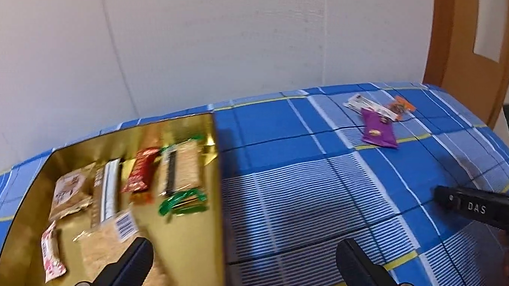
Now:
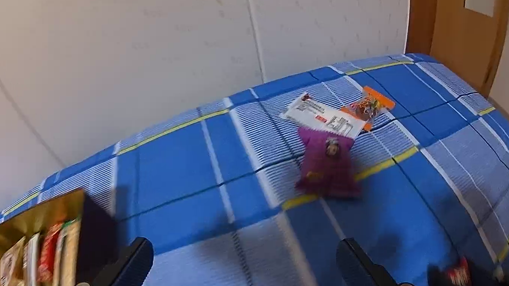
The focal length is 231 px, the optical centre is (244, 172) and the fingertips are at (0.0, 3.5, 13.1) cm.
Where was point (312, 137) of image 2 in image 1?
[371, 113]
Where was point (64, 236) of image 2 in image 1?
[172, 152]
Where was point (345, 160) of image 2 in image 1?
[390, 129]
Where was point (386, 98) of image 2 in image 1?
[410, 104]
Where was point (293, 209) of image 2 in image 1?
[362, 150]
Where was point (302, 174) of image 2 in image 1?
[365, 133]
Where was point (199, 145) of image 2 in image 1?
[288, 112]
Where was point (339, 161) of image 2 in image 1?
[387, 128]
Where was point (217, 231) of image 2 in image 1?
[315, 157]
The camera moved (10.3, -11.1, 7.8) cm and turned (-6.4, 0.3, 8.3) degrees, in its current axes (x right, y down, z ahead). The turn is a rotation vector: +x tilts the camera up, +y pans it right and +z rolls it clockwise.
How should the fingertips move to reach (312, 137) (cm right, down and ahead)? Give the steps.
Same point in image 1: (371, 113)
Lens distortion: too large to triangulate
Depth by eye ≈ 19.9 cm
Right of the camera ≈ 6.1 cm
Down from the camera ≈ -3.2 cm
Offset = (right, down, depth) - fingertips = (6.1, -3.2, 19.9) - (0.0, 3.5, 13.1) = (6.1, -6.7, 6.8) cm
Would closing now pinch that exact spot? no
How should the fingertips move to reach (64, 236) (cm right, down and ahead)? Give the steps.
Same point in image 1: (172, 152)
Lens distortion: too large to triangulate
Depth by eye ≈ 18.9 cm
Right of the camera ≈ -19.7 cm
Down from the camera ≈ 7.0 cm
Offset = (right, down, depth) - fingertips = (-19.7, 7.0, 18.9) - (0.0, 3.5, 13.1) = (-19.7, 3.5, 5.8) cm
Would closing now pinch that exact spot? no
